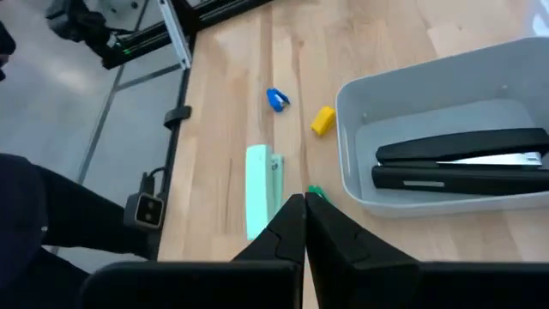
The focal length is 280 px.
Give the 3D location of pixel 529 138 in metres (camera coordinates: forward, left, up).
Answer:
(0.247, -0.230, 0.015)

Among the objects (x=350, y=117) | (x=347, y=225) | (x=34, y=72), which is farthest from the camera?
(x=34, y=72)

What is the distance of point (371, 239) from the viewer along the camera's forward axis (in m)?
0.068

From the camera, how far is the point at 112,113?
2233 millimetres

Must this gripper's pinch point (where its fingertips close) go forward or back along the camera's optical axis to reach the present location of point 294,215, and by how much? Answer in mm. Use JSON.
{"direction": "back", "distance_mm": 26}

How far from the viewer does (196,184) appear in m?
0.425

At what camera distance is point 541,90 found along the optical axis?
259 millimetres

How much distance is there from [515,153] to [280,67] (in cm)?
33.6

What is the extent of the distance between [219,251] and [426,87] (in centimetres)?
31.5

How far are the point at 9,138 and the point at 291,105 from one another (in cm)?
357.4

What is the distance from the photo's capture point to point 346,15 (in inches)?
18.00

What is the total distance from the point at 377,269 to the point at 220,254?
341 mm

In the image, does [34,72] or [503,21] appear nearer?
[503,21]

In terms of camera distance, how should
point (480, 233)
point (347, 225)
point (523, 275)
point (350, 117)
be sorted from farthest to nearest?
point (350, 117) > point (480, 233) > point (347, 225) > point (523, 275)

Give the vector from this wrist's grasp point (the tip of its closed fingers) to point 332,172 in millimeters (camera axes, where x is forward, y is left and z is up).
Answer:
(236, -60, -4)

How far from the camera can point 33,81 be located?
124.39 inches

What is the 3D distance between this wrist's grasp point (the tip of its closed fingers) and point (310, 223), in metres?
0.024

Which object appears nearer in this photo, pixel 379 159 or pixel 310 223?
pixel 310 223

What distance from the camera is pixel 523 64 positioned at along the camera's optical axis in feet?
0.846

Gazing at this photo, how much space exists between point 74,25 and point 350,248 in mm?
791

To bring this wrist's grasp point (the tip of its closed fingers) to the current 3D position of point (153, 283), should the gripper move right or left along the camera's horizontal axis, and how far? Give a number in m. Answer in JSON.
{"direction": "left", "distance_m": 0.026}

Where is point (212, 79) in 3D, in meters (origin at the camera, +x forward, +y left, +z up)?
(0.524, 0.120, 0.143)

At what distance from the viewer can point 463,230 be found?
0.867 ft

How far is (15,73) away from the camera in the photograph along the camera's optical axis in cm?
341.8

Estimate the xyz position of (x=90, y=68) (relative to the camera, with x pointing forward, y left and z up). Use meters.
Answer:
(2.766, 1.872, 0.877)

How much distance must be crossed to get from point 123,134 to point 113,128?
0.534 ft
